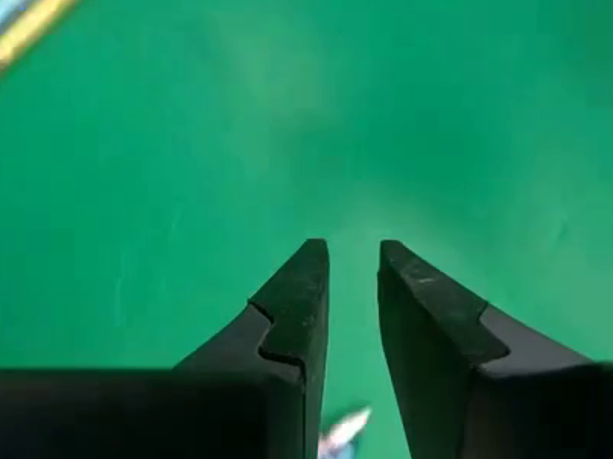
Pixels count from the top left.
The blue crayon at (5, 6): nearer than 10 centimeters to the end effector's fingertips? nope
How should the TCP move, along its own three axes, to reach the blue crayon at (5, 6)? left by 16.0 centimeters; up by 5.3 centimeters; forward by 15.3 centimeters
